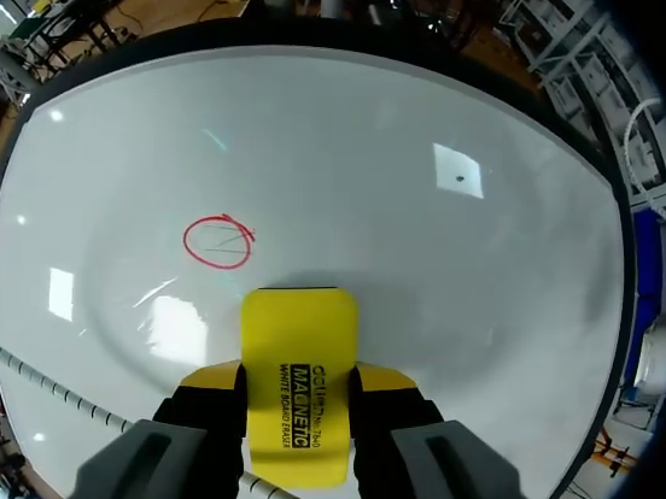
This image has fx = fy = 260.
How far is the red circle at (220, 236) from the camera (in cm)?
14.0
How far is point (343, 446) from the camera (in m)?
0.088
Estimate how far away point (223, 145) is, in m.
0.140
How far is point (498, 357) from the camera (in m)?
0.120
